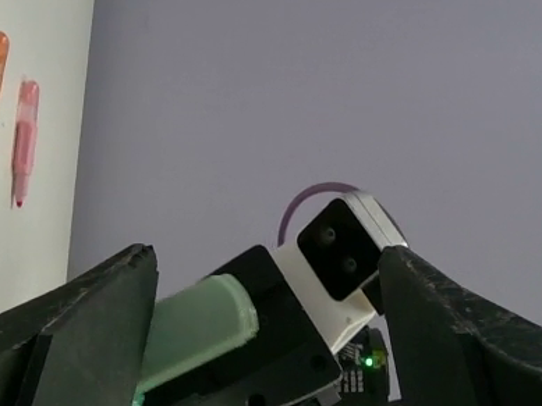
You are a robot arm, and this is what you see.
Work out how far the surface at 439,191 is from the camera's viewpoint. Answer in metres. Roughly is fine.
0.90
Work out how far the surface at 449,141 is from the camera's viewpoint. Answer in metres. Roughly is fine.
0.89
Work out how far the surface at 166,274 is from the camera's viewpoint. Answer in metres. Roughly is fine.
0.85
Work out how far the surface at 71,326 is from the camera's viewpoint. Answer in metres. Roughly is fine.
0.09
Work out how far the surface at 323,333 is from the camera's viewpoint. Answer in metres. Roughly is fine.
0.27
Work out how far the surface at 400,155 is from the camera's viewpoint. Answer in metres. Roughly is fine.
0.89
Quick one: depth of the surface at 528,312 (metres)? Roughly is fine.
0.92
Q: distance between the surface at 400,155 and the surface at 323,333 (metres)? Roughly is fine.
0.66
